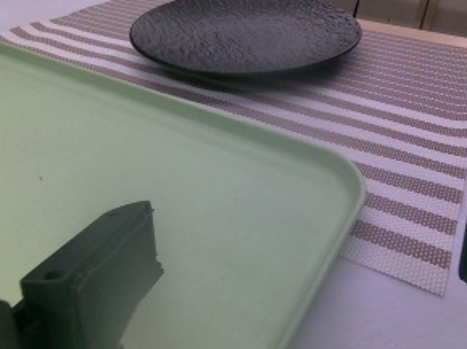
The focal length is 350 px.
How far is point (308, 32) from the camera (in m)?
0.334
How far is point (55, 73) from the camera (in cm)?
28.2
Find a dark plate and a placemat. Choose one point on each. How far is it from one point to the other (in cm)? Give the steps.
Dark plate: at (229, 37), depth: about 32.8 cm
Placemat: at (382, 106), depth: about 25.7 cm
Gap across the image: about 14.7 cm
Depth gap = 32.8 - 25.7 = 7.1 cm
Straight-line distance = sqrt(gap across the image^2 + depth gap^2) = sqrt(14.7^2 + 7.1^2) = 16.3 cm
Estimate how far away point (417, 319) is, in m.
0.140
